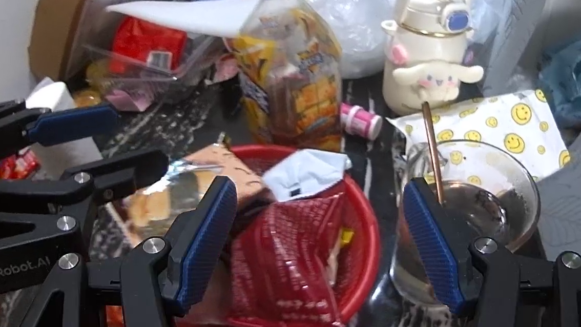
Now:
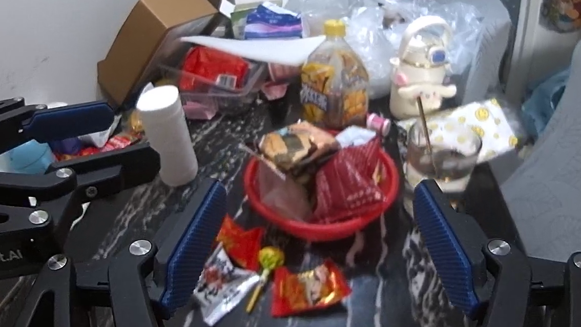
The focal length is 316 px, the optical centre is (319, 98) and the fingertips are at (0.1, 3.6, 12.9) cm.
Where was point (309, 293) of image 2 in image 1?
out of view
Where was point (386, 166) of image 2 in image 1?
[361, 220]
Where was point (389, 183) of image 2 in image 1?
[362, 257]
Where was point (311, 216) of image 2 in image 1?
[229, 307]
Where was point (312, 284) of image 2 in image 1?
out of view
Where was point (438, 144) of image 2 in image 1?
[455, 173]
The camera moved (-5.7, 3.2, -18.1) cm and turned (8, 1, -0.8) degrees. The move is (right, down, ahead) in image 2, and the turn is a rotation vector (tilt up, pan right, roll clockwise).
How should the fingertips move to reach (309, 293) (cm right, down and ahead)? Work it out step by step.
In image 1: out of view, so can't triangulate
Estimated depth ≈ 25.5 cm
Right of the camera ≈ -1.0 cm
Down from the camera ≈ 18.2 cm
Offset = (right, down, depth) − fingertips = (-1.0, 18.2, 25.5) − (0.1, 3.6, 12.9) = (-1.1, 14.6, 12.6) cm
Would the fingertips close on that exact spot? no
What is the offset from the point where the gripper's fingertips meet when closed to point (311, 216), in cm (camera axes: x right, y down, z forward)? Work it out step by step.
In image 1: (229, 307)
Lens distortion: too large to triangulate
Estimated depth ≈ 32.9 cm
Right of the camera ≈ -0.9 cm
Down from the camera ≈ 12.9 cm
Offset = (right, down, depth) − fingertips = (-0.9, 12.9, 32.9) − (0.1, 3.6, 12.9) = (-1.0, 9.3, 20.0) cm
Would the fingertips close on that exact spot? no
